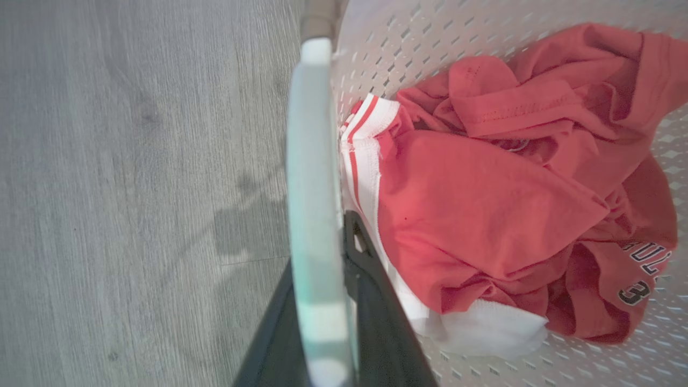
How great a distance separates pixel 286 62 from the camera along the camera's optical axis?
28.1cm

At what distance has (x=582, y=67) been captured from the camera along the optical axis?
0.150 meters

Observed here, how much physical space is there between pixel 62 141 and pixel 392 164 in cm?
34.2

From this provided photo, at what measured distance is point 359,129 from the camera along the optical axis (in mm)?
159

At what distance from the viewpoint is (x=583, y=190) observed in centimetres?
15.1

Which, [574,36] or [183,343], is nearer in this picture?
[574,36]

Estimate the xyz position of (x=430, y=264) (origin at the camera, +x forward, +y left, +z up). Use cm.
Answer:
(15.8, -5.3, -4.7)

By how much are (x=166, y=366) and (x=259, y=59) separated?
33.6 cm

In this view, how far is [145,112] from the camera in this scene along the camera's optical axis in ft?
0.882

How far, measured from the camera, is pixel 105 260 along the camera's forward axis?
26.2cm

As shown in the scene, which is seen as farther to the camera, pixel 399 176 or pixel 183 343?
pixel 183 343

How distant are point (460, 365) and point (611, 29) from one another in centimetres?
22.3

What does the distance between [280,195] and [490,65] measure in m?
0.211

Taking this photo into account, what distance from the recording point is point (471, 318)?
0.165 meters

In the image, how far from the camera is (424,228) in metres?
0.155

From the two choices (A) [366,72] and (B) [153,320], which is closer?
(A) [366,72]

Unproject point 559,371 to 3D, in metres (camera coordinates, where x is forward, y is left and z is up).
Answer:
(0.154, -0.134, -0.115)

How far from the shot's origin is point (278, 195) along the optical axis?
274 mm

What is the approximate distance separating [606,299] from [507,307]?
2.58 inches

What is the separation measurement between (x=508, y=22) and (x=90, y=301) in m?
0.429

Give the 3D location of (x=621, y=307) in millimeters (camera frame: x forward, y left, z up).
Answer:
(156, -176, -78)
